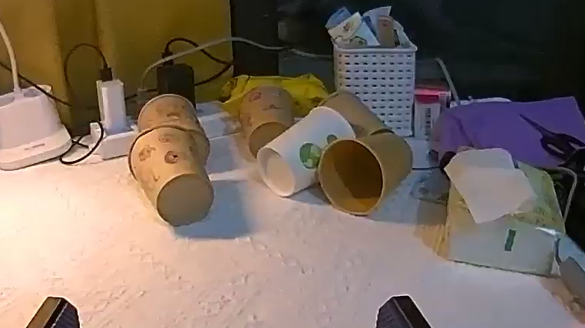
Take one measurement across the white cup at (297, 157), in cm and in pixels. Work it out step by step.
Physical size ≈ 10.2 cm
Edges: (264, 182), (348, 121)
Size in the image = √((348 - 264)² + (182 - 121)²) = 104 px
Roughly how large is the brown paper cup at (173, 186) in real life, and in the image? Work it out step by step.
Physical size ≈ 9.7 cm
Edges: (154, 128), (187, 224)
Size in the image = √((187 - 154)² + (224 - 128)²) = 102 px
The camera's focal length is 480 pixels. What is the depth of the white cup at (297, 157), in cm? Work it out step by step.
Distance = focal length × physical size / size in the image = 480 × 10.2 / 104 = 47.1 cm
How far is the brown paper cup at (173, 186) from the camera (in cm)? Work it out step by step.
Distance = focal length × physical size / size in the image = 480 × 9.7 / 102 = 45.6 cm
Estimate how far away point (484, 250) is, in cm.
31.8
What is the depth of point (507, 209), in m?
0.297
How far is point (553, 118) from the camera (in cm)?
48.0
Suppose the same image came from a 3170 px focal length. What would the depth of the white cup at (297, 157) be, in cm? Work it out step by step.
Distance = focal length × physical size / size in the image = 3170 × 10.2 / 104 = 310.9 cm
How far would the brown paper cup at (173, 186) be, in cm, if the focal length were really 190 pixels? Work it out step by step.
Distance = focal length × physical size / size in the image = 190 × 9.7 / 102 = 18.1 cm
